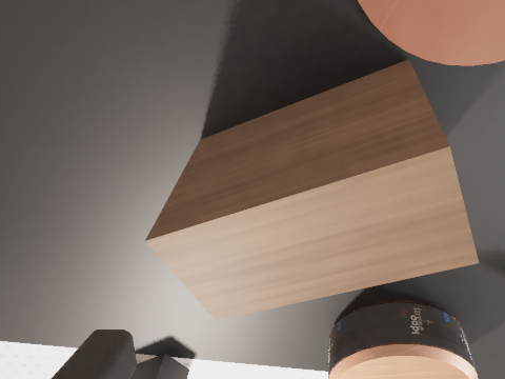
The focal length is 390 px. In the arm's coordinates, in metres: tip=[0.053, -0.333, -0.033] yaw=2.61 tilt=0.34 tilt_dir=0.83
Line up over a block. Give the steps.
Block: pixel (318, 200)
Where the gripper would land: (340, 248)
Error right in the image ≈ -0.007 m
Error up in the image ≈ 0.018 m
Image right, in the arm's axes = (cos(yaw), sin(yaw)) = (cos(2.61), sin(2.61)) = (-0.862, 0.507)
Image up, in the arm's axes = (-sin(yaw), cos(yaw)) = (-0.507, -0.862)
Move = error right × image right + error up × image up = -0.007 × (-0.862, 0.507) + 0.018 × (-0.507, -0.862) = (-0.003, -0.019) m
Goal = tip + move = (0.053, -0.333) + (-0.003, -0.019) = (0.050, -0.352) m
Distance to move = √((-0.003)² + (-0.019)²) = 0.019 m
Lined up before moving (within 0.02 m)? 0.019 < 0.02, so yes
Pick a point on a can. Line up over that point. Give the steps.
Can: pixel (399, 343)
Where the gripper would land: (340, 248)
Error right in the image ≈ 0.037 m
Error up in the image ≈ -0.102 m
Image right, in the arm's axes = (cos(yaw), sin(yaw)) = (cos(2.61), sin(2.61)) = (-0.862, 0.507)
Image up, in the arm's axes = (-sin(yaw), cos(yaw)) = (-0.507, -0.862)
Move = error right × image right + error up × image up = 0.037 × (-0.862, 0.507) + (-0.102) × (-0.507, -0.862) = (0.020, 0.107) m
Goal = tip + move = (0.053, -0.333) + (0.020, 0.107) = (0.073, -0.226) m
Distance to move = √(0.020² + 0.107²) = 0.109 m
Lined up before moving (within 0.02 m)? 0.109 ≥ 0.02, so no
